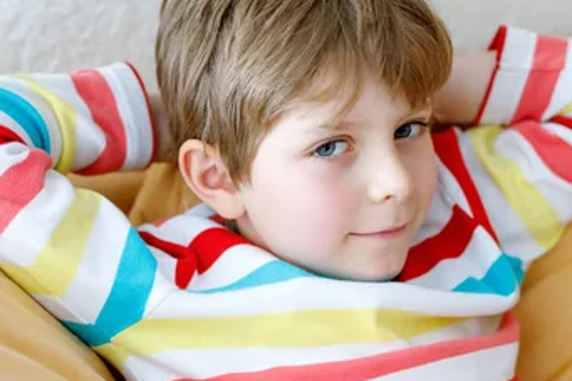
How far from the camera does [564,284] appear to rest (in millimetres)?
1014

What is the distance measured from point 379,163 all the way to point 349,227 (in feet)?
0.19

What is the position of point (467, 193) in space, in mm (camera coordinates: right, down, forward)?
(162, 3, 1000)

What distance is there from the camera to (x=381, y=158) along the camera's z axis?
33.3 inches

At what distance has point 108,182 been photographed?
1.06 meters

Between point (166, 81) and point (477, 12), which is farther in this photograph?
point (477, 12)

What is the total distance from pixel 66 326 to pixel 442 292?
0.97ft

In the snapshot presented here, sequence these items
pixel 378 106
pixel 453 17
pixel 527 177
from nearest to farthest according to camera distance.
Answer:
1. pixel 378 106
2. pixel 527 177
3. pixel 453 17

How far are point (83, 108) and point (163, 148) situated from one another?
0.09m

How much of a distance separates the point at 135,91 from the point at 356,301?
10.8 inches

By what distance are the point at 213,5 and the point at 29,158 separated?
7.3 inches

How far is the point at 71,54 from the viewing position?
1.11 m

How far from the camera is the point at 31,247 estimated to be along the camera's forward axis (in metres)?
0.82

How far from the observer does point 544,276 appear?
3.37ft

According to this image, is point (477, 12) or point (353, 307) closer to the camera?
point (353, 307)

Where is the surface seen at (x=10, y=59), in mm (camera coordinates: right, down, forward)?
(-264, -126, 1088)

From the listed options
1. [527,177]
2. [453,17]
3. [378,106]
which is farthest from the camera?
[453,17]

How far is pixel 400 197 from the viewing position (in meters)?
0.84

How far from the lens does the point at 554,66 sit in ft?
3.42

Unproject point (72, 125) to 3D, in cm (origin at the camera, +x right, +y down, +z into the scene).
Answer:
(-17, -5, 92)

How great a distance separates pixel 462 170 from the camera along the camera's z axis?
1.01 m

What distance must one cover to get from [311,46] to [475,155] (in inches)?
10.5
